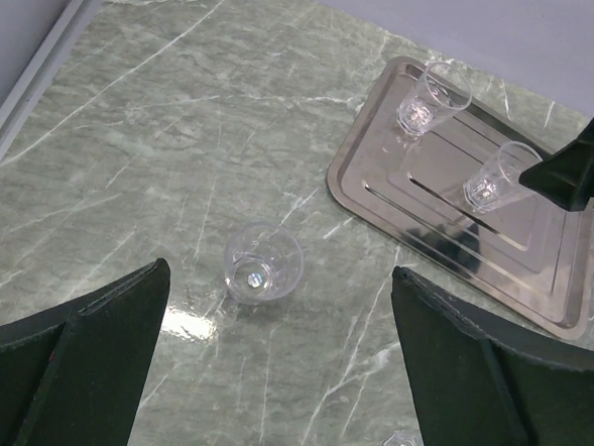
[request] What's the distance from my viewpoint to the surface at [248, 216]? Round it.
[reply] approx. 0.40 m
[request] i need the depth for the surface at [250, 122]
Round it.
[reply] approx. 0.44 m
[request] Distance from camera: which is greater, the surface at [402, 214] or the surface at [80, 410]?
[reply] the surface at [402, 214]
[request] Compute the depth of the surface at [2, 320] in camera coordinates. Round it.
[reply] approx. 0.31 m
